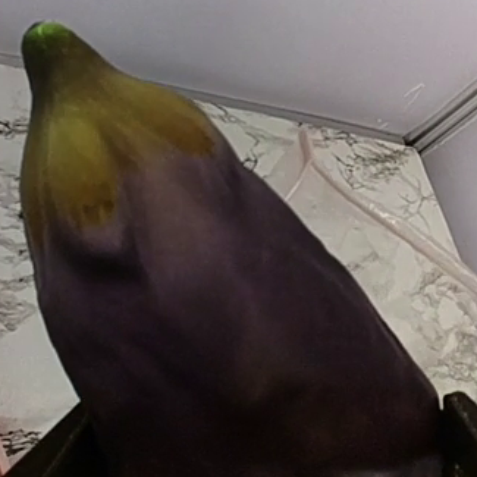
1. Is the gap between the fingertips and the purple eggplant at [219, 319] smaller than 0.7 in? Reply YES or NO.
NO.
